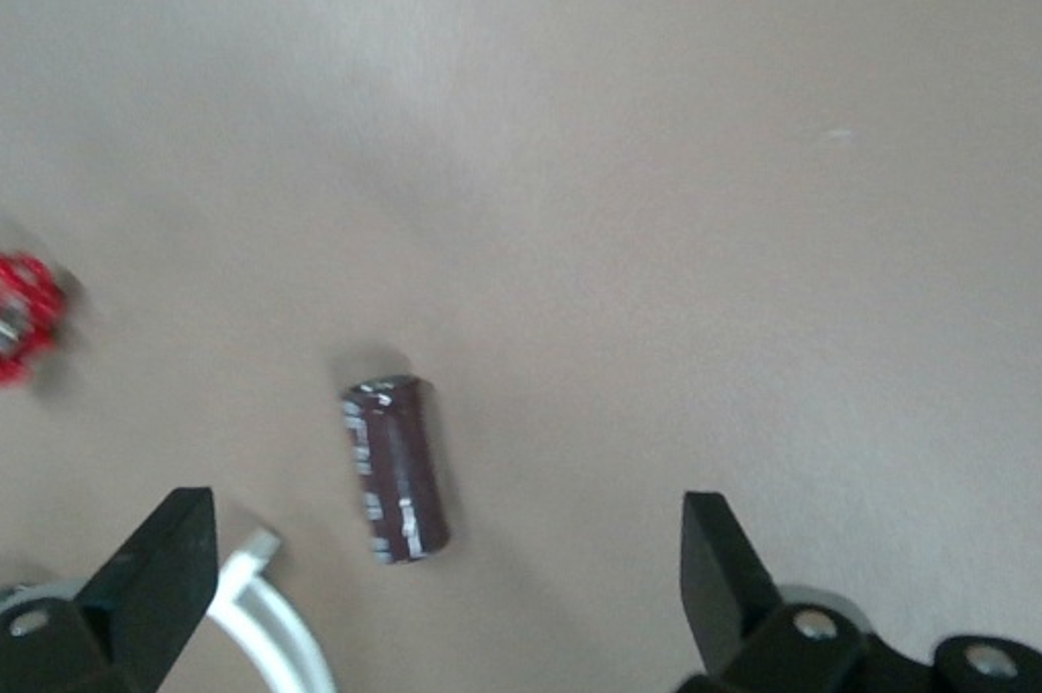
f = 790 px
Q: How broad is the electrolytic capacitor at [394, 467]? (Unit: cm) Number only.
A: 2.6
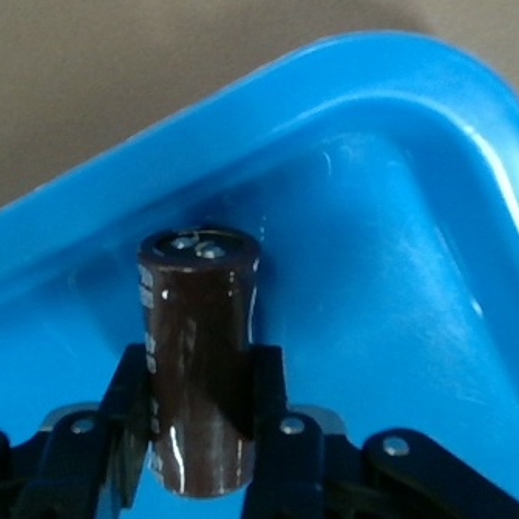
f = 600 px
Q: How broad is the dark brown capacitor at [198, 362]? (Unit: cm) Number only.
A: 2.4
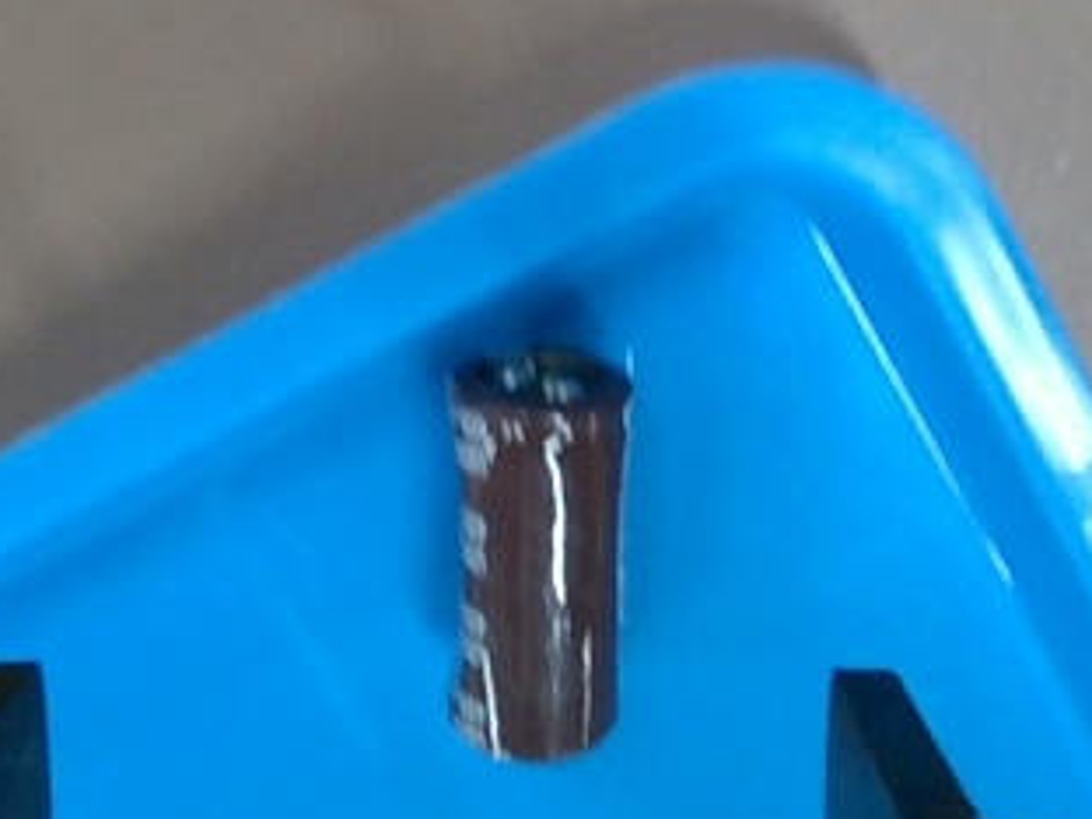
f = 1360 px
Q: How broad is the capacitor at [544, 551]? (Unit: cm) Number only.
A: 2.6
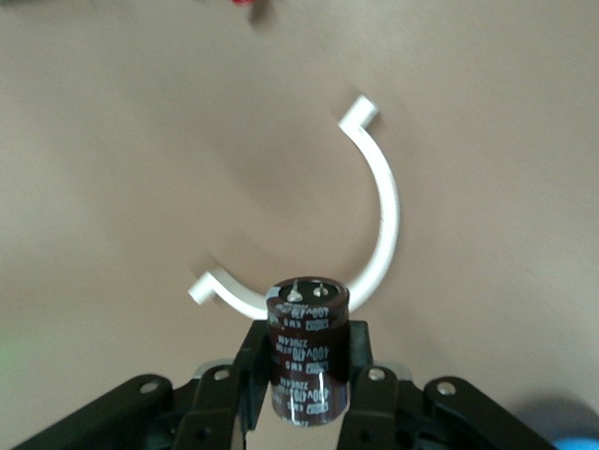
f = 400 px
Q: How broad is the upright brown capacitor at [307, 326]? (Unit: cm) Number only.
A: 2.7
